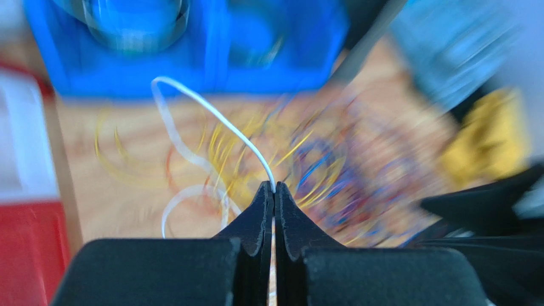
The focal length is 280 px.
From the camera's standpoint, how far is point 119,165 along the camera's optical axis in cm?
32.7

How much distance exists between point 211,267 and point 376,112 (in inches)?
20.48

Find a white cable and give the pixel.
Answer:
[217,115]

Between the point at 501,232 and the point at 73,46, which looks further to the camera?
the point at 73,46

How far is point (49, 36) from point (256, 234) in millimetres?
278

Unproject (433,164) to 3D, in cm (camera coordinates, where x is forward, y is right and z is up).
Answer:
(52.1, 30.0, -1.7)

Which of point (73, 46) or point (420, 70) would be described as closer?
point (73, 46)

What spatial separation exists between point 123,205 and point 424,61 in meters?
0.56

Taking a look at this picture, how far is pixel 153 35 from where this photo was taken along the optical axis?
36.5 centimetres

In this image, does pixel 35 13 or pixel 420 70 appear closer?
pixel 35 13

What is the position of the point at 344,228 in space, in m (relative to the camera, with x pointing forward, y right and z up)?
(0.409, 0.102, -0.108)

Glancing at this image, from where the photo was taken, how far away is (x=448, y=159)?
52.0cm

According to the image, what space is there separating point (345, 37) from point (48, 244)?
1.345 feet

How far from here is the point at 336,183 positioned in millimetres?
425

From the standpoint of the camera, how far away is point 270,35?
0.44 m

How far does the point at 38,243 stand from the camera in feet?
0.81

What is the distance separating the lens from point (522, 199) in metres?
0.26

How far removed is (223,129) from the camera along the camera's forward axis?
387 millimetres
